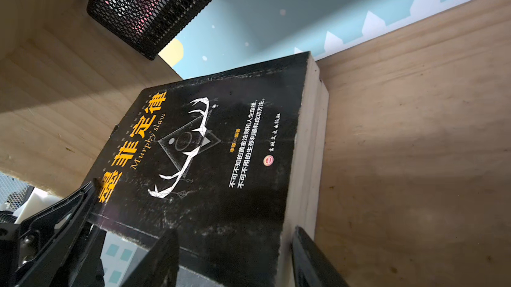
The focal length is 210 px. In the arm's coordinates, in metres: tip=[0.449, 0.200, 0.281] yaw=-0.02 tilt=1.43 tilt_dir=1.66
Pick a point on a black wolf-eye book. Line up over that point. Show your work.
Black wolf-eye book: at (207, 165)
Spot straight below the gripper: (232, 242)
Gap right in the image ≈ -0.010 m
Gap up in the image ≈ 0.043 m
Image right, in the arm's axes = (cos(yaw), sin(yaw)) = (cos(-0.02), sin(-0.02)) = (1.000, -0.020)
Image up, in the arm's axes = (-sin(yaw), cos(yaw)) = (0.020, 1.000)
Move = gap right × image right + gap up × image up = -0.010 × (1.000, -0.020) + 0.043 × (0.020, 1.000) = (-0.009, 0.043) m
New position = tip + move = (0.449, 0.200) + (-0.009, 0.043) = (0.440, 0.243) m
Length of the move = √((-0.009)² + 0.043²) = 0.044 m
Already lined up (within 0.02 m)? 0.044 ≥ 0.02, so no
